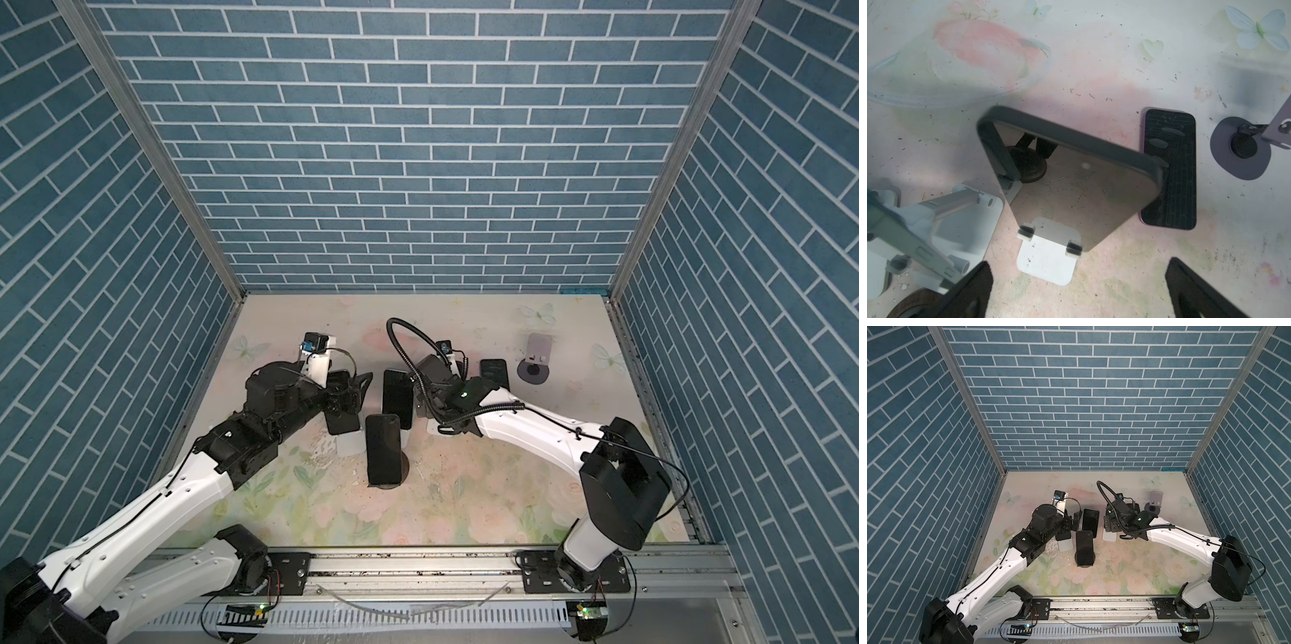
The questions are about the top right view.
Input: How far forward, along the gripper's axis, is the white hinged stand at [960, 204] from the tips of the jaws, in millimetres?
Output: 79 millimetres
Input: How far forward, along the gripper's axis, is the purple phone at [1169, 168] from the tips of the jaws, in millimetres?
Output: 146 millimetres
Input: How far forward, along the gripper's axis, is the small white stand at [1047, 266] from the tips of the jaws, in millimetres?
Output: 75 millimetres
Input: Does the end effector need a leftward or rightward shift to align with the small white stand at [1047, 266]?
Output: left
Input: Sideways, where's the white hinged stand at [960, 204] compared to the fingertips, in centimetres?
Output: 11.0 centimetres to the left
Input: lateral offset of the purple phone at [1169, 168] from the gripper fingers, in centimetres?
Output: 12.4 centimetres to the right
